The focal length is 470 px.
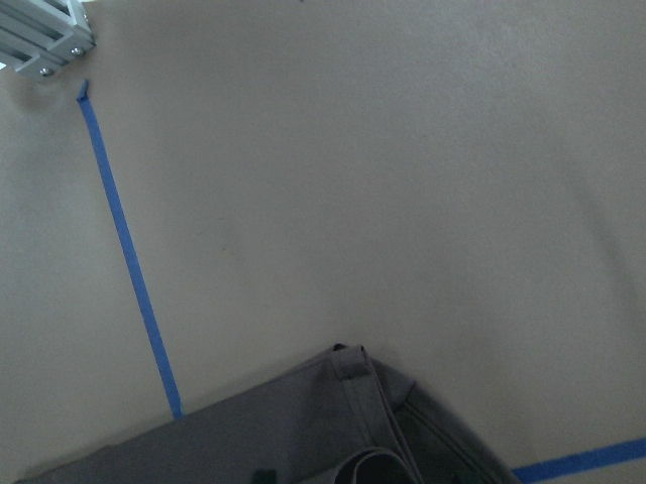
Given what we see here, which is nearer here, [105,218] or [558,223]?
[558,223]

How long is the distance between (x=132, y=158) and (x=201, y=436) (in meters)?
0.21

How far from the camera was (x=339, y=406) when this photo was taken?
0.29m

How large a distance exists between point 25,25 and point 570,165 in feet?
1.18

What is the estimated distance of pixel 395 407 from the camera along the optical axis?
279 mm

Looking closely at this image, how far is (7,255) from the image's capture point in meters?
0.38

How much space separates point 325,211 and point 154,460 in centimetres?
21.3

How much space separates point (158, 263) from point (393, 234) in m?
0.17

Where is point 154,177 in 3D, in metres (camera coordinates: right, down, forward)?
(-0.124, -0.046, 0.341)

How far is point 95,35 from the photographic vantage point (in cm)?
36.1

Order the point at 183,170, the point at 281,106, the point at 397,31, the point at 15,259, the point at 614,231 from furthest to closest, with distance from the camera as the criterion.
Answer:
the point at 15,259, the point at 183,170, the point at 281,106, the point at 397,31, the point at 614,231

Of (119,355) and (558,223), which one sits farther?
(119,355)

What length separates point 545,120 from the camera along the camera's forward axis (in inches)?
10.35

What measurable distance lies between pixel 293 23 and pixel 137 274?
208 millimetres

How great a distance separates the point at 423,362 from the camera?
277 mm

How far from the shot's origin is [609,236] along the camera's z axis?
0.822 ft

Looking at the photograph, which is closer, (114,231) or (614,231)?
(614,231)

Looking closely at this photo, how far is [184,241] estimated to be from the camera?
331mm

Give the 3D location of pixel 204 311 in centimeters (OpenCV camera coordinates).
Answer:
(-8.3, 4.9, 32.4)

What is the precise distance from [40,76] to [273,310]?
10.40 inches

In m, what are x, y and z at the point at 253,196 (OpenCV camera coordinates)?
(-0.048, -0.030, 0.316)

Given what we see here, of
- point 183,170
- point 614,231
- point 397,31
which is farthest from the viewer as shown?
point 183,170

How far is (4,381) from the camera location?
378 mm
